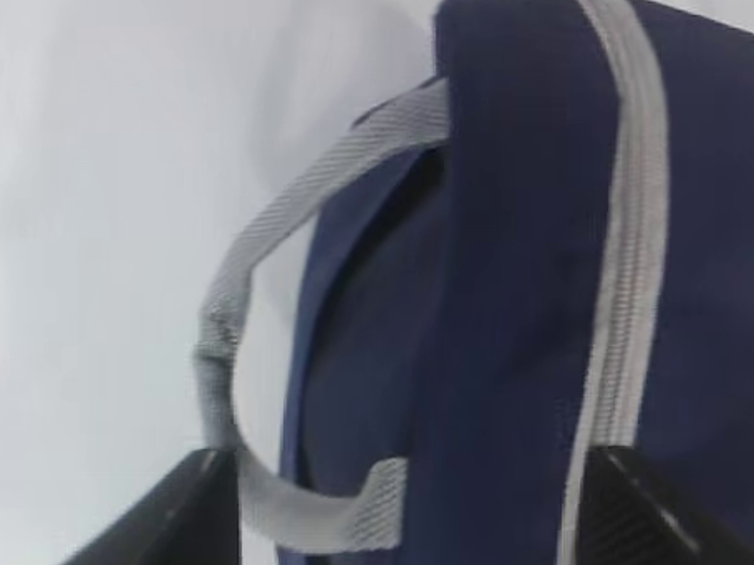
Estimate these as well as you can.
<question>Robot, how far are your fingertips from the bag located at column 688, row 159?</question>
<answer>5 inches</answer>
